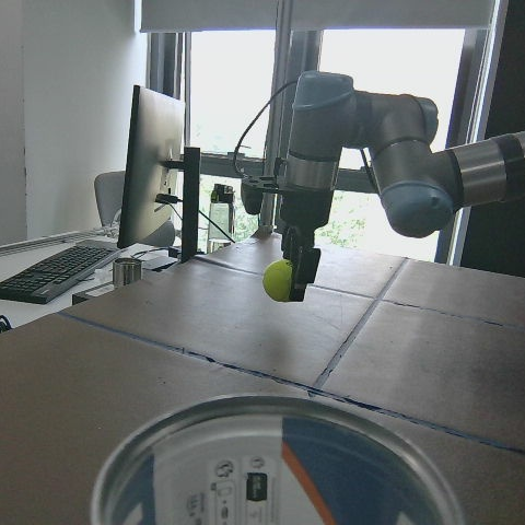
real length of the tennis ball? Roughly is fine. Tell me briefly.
It comes to about 58mm.
